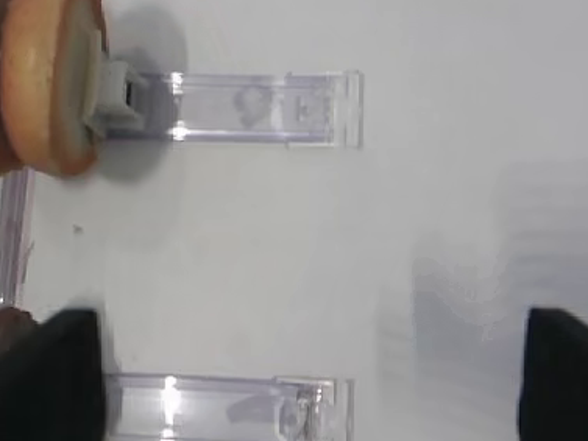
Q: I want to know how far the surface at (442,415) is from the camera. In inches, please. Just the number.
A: 13.9
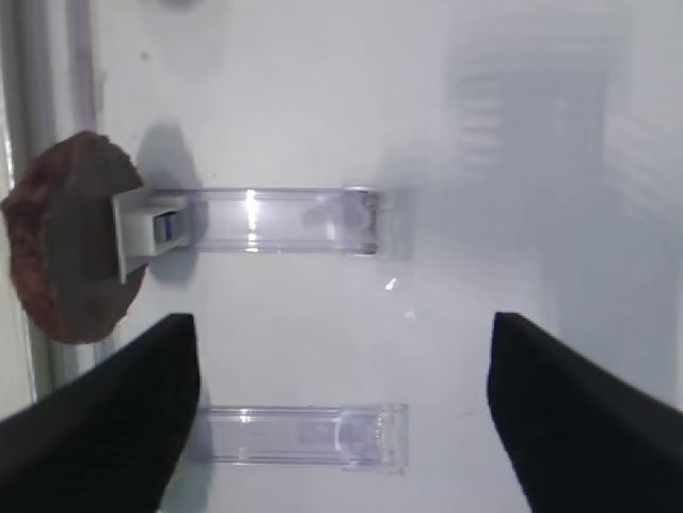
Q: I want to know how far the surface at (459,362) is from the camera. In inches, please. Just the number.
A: 11.4
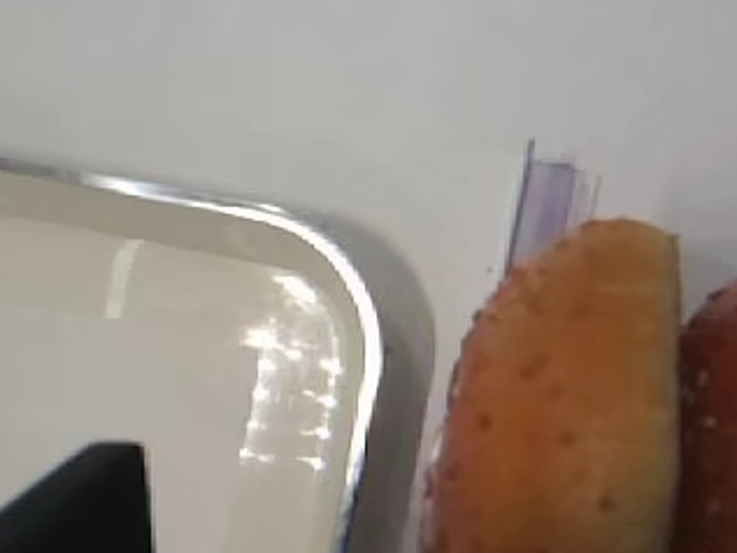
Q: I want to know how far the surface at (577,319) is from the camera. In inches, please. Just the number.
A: 5.6
